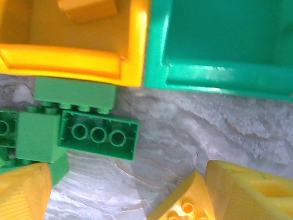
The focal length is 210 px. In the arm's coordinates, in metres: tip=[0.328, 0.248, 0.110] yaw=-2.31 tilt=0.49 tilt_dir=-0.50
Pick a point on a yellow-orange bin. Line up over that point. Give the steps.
Yellow-orange bin: pixel (63, 61)
Spot straight below the gripper: (139, 140)
Gap right in the image ≈ -0.052 m
Gap up in the image ≈ 0.060 m
Image right, in the arm's axes = (cos(yaw), sin(yaw)) = (cos(-2.31), sin(-2.31)) = (-0.674, -0.739)
Image up, in the arm's axes = (-sin(yaw), cos(yaw)) = (0.739, -0.674)
Move = gap right × image right + gap up × image up = -0.052 × (-0.674, -0.739) + 0.060 × (0.739, -0.674) = (0.079, -0.002) m
Target = tip + move = (0.328, 0.248) + (0.079, -0.002) = (0.407, 0.246) m
Distance to move = √(0.079² + (-0.002)²) = 0.079 m
Lined up to begin with (within 0.02 m)? 0.079 ≥ 0.02, so no
